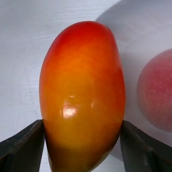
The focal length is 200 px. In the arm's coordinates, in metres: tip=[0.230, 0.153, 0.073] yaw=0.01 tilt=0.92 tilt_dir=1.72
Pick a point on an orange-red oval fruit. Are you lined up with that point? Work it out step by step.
Orange-red oval fruit: pixel (82, 98)
Going straight down, the gripper lands at: (81, 123)
Offset right in the picture ≈ 0.006 m
Offset up in the picture ≈ 0.018 m
Picture right, in the arm's axes = (cos(yaw), sin(yaw)) = (cos(0.01), sin(0.01)) = (1.000, 0.010)
Picture up, in the arm's axes = (-sin(yaw), cos(yaw)) = (-0.010, 1.000)
Move = offset right * picture right + offset up * picture up = 0.006 * (1.000, 0.010) + 0.018 * (-0.010, 1.000) = (0.006, 0.018) m
Goal = tip + move = (0.230, 0.153) + (0.006, 0.018) = (0.236, 0.171) m
Length of the move = sqrt(0.006^2 + 0.018^2) = 0.019 m
Lined up (within 0.02 m)? 0.019 < 0.02, so yes
